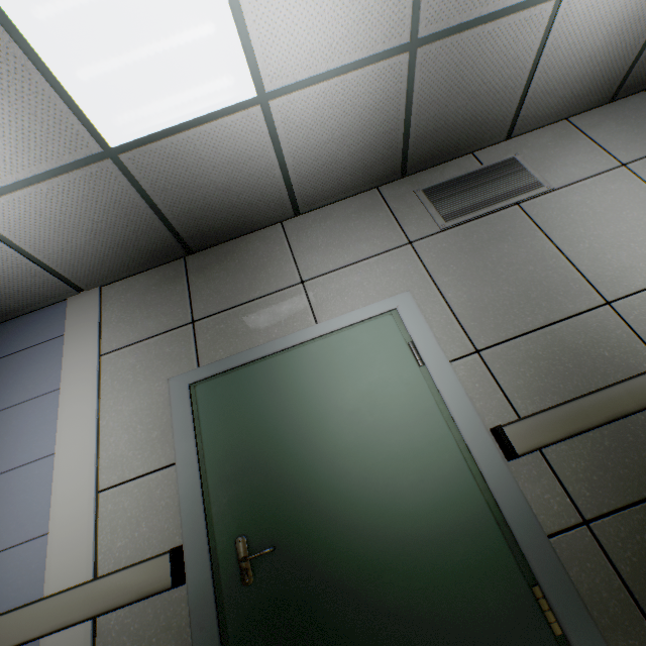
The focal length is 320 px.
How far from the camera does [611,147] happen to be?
2.70 meters

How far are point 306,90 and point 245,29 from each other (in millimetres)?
456

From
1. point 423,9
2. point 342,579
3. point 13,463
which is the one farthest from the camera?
point 13,463

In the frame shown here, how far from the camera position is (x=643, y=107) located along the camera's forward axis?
2854mm

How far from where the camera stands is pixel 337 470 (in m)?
1.90

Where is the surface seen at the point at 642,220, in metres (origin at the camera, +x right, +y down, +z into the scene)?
(2.33, -0.75, 2.35)

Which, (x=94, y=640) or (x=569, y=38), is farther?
(x=569, y=38)

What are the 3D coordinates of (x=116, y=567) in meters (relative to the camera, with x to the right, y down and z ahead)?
(-1.19, 1.41, 1.86)

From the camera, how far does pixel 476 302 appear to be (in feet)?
7.42

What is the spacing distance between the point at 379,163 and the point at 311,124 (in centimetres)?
70

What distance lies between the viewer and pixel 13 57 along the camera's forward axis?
1.53m

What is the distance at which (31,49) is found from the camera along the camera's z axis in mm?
1540

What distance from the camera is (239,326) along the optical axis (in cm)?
247

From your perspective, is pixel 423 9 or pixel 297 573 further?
pixel 423 9

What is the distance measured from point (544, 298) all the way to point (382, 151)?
1.64 m

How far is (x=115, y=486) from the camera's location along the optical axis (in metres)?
2.07

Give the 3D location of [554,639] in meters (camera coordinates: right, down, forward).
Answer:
(1.04, 1.43, 1.46)

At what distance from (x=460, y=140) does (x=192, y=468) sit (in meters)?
3.25

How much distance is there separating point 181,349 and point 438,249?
2122 mm

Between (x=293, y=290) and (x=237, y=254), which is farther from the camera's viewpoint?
(x=237, y=254)

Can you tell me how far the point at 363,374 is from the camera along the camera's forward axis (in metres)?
2.14

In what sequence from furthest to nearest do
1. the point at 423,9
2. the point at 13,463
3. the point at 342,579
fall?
1. the point at 13,463
2. the point at 423,9
3. the point at 342,579

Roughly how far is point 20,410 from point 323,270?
253 cm
